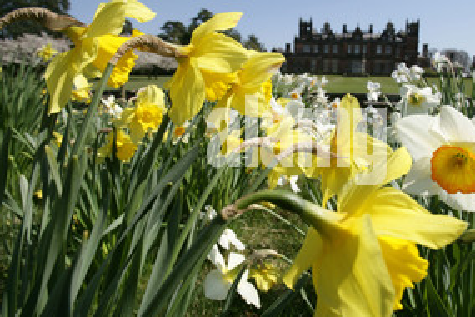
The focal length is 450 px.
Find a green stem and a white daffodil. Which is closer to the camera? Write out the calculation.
Green stem: at (290, 206), depth ≈ 18.9 cm
White daffodil: at (467, 157), depth ≈ 33.1 cm
Compare the depths: 18.9 < 33.1
Answer: green stem
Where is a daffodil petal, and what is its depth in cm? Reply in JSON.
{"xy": [355, 277], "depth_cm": 18.6}
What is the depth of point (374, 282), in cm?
18.2
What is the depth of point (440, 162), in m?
0.326
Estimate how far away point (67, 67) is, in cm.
24.6
